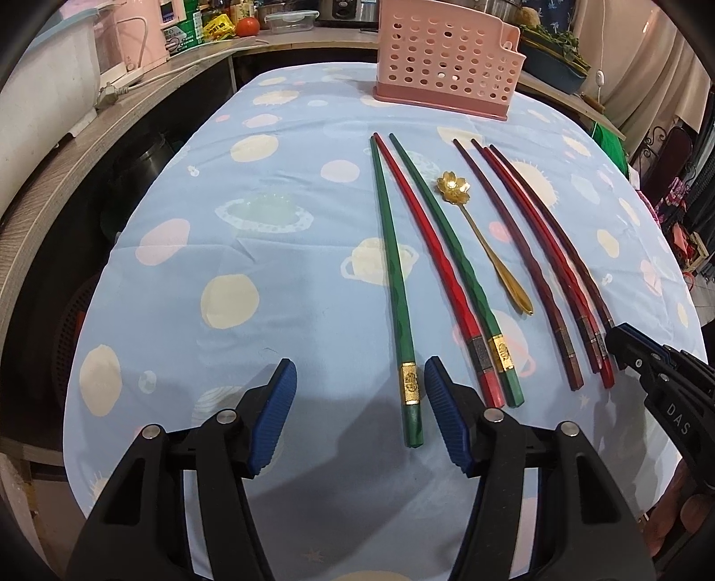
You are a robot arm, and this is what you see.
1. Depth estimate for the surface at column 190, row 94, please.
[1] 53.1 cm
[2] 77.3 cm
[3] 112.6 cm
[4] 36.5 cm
[4] 36.5 cm
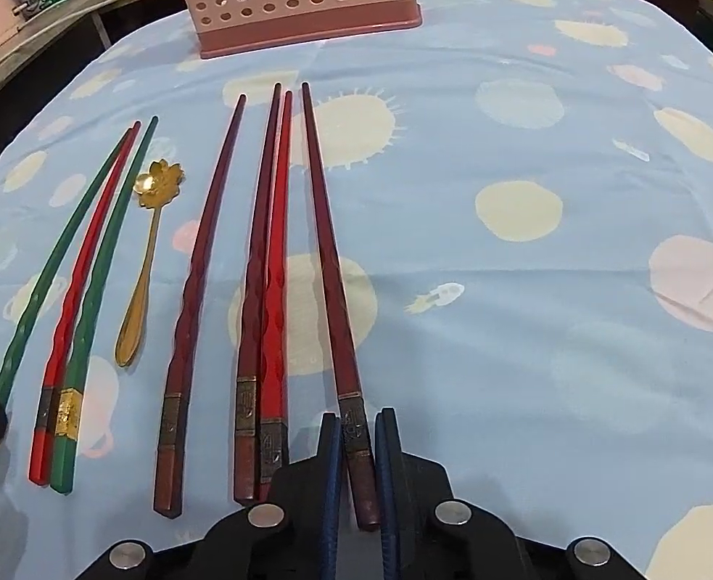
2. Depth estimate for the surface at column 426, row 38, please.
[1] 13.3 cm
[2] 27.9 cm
[2] 27.9 cm
